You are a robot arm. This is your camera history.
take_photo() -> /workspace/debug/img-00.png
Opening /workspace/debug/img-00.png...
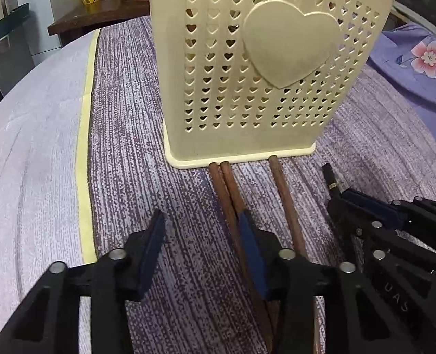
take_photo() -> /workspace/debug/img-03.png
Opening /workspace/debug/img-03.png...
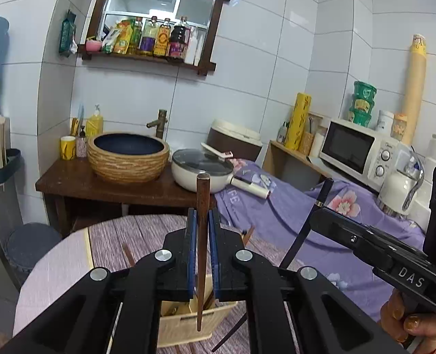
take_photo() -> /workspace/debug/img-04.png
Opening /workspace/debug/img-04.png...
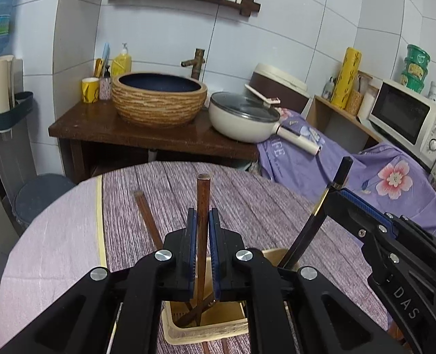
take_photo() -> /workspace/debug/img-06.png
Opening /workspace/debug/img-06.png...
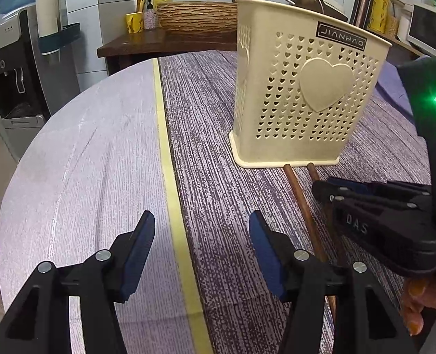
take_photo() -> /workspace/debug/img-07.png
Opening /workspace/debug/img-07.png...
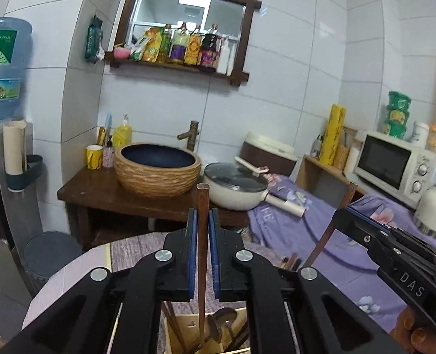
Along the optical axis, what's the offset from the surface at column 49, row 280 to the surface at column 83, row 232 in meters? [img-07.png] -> 0.432
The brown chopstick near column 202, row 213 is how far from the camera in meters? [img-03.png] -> 0.119
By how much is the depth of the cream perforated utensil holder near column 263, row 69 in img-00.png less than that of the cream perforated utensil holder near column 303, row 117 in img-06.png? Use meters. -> 0.079
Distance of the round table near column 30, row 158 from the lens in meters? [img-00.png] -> 0.137
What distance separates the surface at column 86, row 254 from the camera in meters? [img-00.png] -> 0.109
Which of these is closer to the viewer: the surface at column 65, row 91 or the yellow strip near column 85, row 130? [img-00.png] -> yellow strip near column 85, row 130
